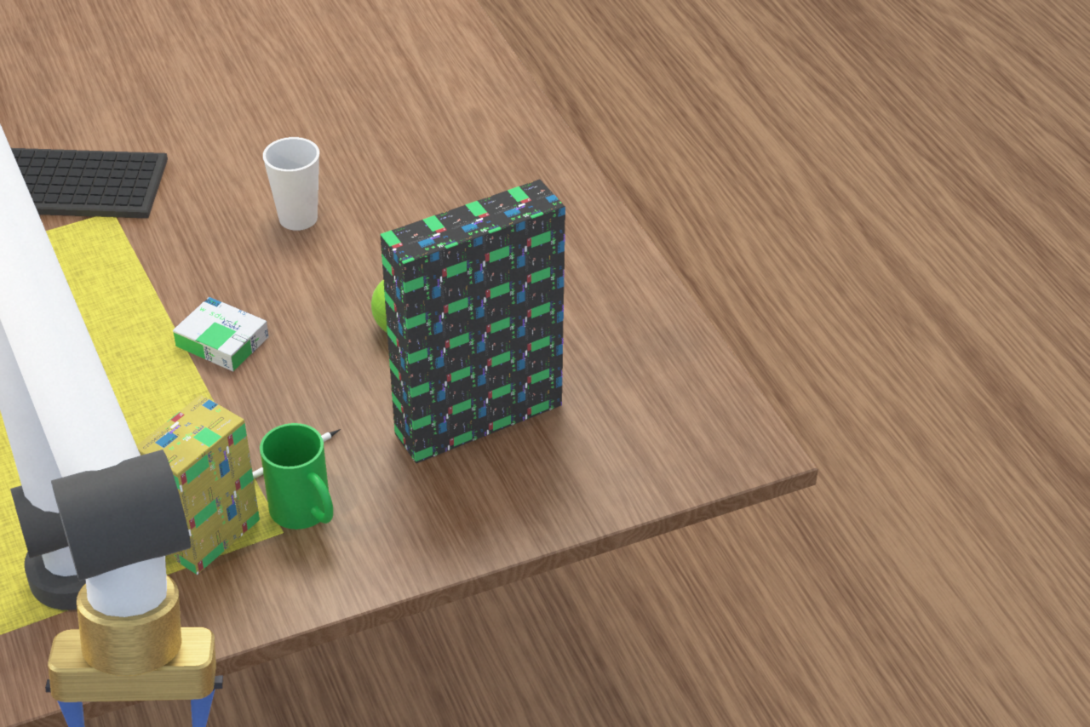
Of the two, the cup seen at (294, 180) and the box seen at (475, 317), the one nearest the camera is the box.
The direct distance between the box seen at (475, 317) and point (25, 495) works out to 0.5 m.
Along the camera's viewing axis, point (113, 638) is 1.3 m out.
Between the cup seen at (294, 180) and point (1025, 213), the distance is 1.8 m.
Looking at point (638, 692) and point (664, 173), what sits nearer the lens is point (638, 692).
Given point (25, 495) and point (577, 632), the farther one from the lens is point (577, 632).
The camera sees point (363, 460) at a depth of 2.1 m.
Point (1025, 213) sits 3.6 m from the camera.
